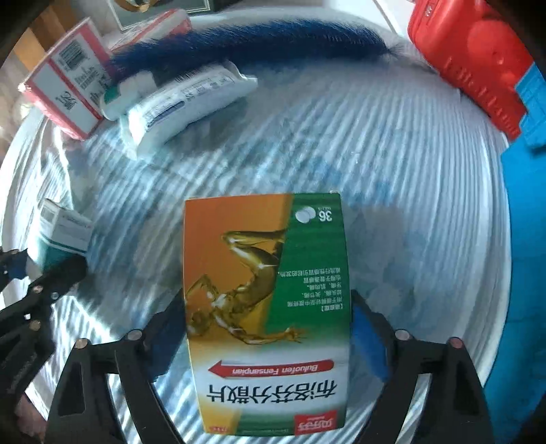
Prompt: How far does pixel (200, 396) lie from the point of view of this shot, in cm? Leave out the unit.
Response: 8.0

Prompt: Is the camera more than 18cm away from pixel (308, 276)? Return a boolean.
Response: False

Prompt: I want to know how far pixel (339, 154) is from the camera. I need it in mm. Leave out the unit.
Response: 157

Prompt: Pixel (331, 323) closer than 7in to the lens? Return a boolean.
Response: True

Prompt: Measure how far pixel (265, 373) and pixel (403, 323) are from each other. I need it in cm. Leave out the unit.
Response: 10.6

